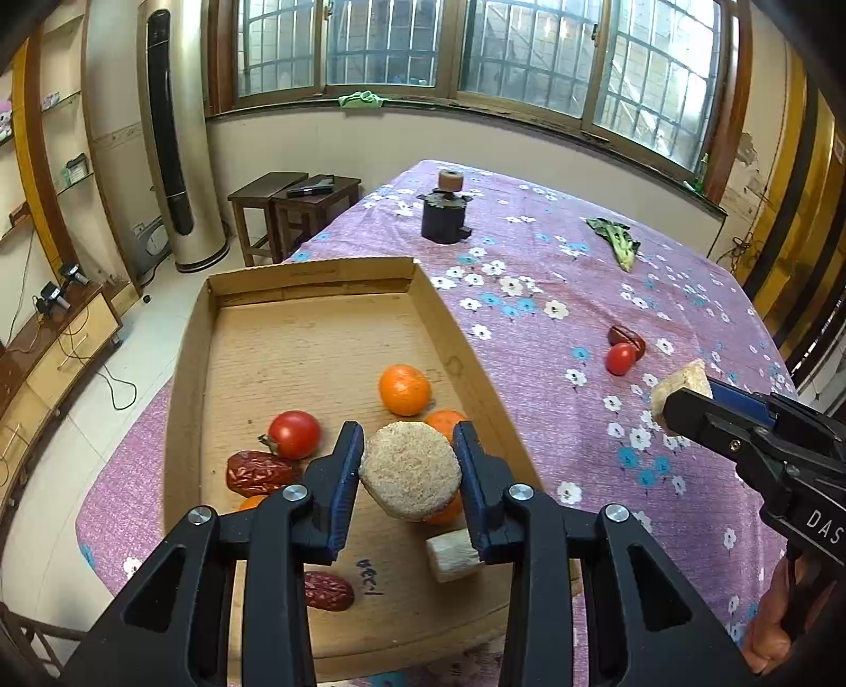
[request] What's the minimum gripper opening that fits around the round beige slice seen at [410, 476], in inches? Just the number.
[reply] 1.2
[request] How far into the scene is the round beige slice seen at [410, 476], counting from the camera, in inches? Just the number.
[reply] 3.7
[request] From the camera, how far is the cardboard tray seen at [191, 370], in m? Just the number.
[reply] 0.198
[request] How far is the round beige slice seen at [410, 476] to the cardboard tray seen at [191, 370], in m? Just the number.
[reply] 0.189
